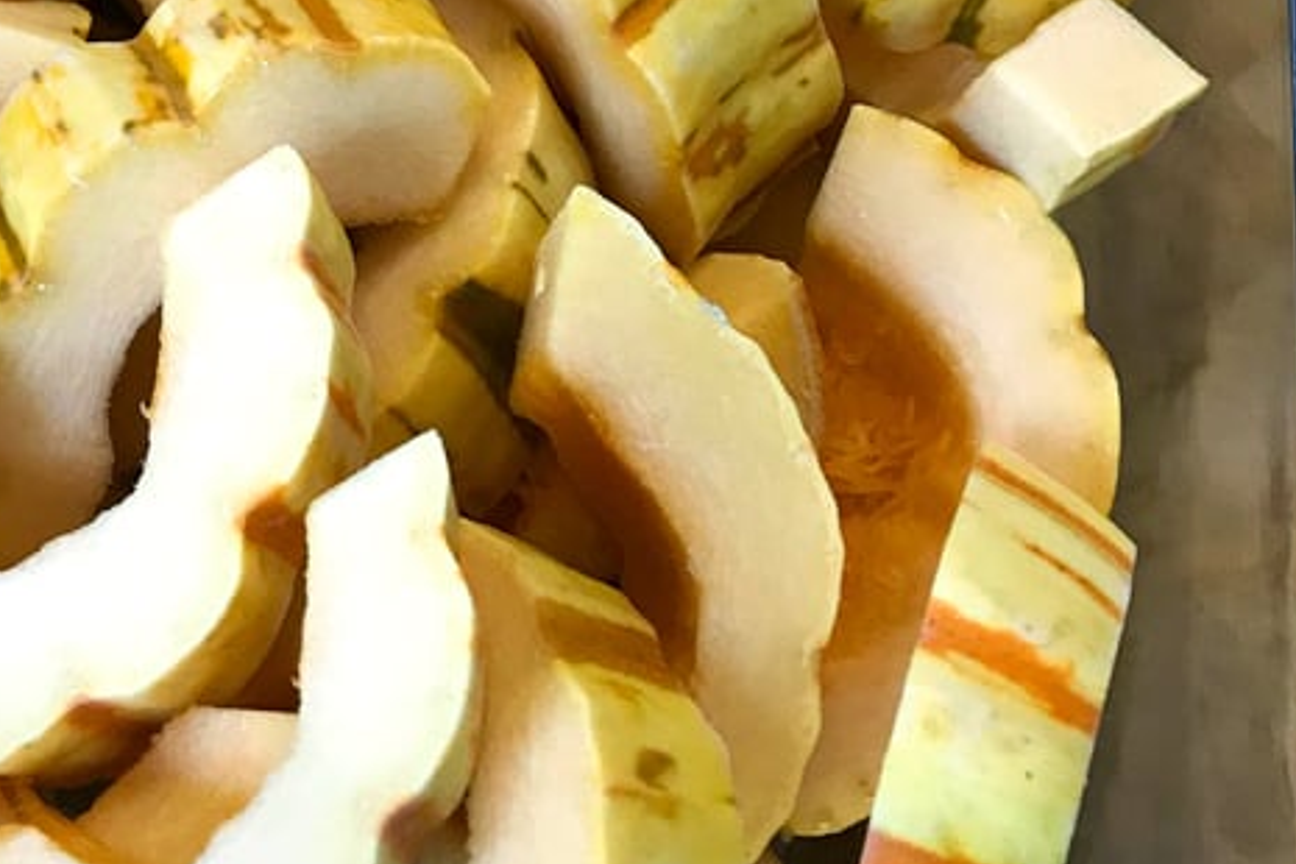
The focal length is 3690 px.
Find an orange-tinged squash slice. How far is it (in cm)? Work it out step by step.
Pixel: (932, 397)
Edges: (854, 820), (965, 160)
Size in pixels = √((965 - 854)² + (820 - 160)²) = 669 px
Physical size ≈ 7.3 cm
Depth = focal length × physical size / size in pixels = 3690 × 7.3 / 669 = 40.3 cm
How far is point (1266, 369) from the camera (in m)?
0.414
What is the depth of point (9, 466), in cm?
40.5
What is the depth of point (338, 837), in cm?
35.5
